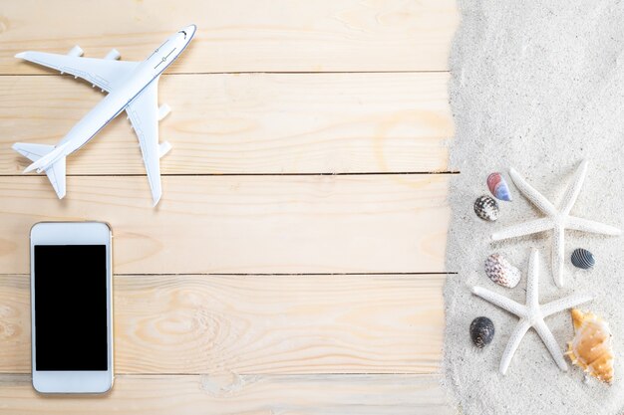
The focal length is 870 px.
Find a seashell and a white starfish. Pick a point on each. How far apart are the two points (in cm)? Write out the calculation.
Seashell: at (591, 345), depth ≈ 68.4 cm
White starfish: at (554, 219), depth ≈ 69.7 cm
Difference across the image ≈ 10.2 cm
Depth difference = 69.7 - 68.4 = 1.3 cm
Straight-line distance = sqrt(difference across the image^2 + depth difference^2) = sqrt(10.2^2 + 1.3^2) = 10.3 cm
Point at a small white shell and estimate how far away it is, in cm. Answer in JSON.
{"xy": [502, 271], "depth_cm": 70.3}
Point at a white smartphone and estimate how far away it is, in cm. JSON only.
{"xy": [72, 306], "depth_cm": 70.6}
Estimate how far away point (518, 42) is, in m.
0.714
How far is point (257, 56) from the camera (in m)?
0.717
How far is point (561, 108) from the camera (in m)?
0.713
